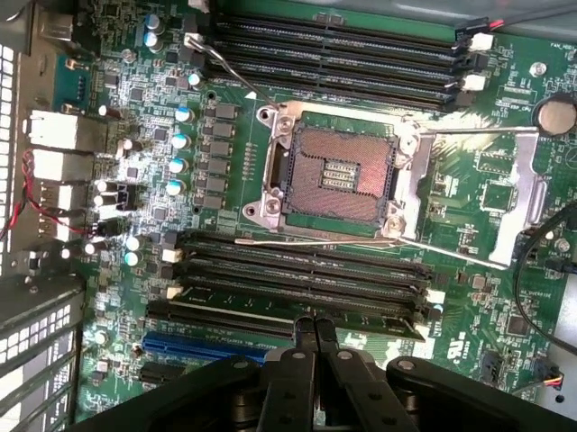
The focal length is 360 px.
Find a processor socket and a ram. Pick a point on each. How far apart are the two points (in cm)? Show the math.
Processor socket: at (335, 175), depth ~ 20.4 cm
Ram: at (252, 301), depth ~ 19.9 cm
Offset in the image plane ~ 8.5 cm
Depth offset = 20.4 - 19.9 = 0.5 cm
Total distance = sqrt(offset in the image plane**2 + depth offset**2) = sqrt(8.5**2 + 0.5**2) = 8.5 cm
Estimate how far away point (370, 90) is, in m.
0.195
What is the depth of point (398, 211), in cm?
20.1
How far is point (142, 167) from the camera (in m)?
0.208
